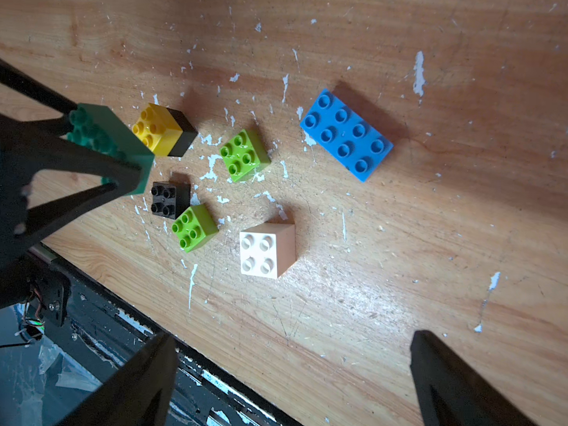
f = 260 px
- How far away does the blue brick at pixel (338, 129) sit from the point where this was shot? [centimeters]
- ~18.9 centimeters
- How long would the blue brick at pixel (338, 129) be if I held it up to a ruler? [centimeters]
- ~6.3 centimeters
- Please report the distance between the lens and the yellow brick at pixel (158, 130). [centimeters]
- ~23.4 centimeters
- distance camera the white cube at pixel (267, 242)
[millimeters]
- ~196 millimeters
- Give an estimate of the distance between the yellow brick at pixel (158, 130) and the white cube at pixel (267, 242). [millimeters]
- ~137 millimeters
